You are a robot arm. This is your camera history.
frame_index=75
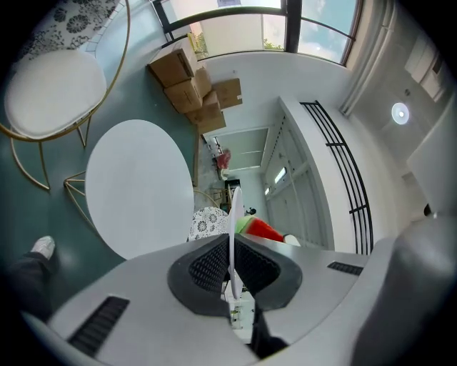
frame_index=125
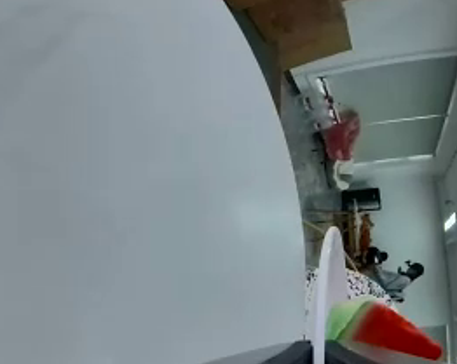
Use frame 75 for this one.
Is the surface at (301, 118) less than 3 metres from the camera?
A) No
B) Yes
B
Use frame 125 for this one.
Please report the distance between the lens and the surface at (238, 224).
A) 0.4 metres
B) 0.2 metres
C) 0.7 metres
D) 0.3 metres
D
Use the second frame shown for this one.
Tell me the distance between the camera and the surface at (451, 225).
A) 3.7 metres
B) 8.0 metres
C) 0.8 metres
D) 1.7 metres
A
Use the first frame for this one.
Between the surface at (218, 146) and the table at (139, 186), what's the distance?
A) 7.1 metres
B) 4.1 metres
B
